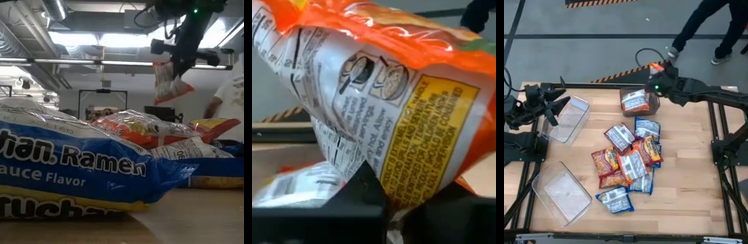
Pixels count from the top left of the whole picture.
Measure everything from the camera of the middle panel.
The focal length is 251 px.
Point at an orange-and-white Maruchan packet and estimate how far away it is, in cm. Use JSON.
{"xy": [388, 115], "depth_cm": 7.3}
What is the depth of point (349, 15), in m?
0.088
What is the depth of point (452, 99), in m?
0.067
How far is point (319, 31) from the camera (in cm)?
8.6
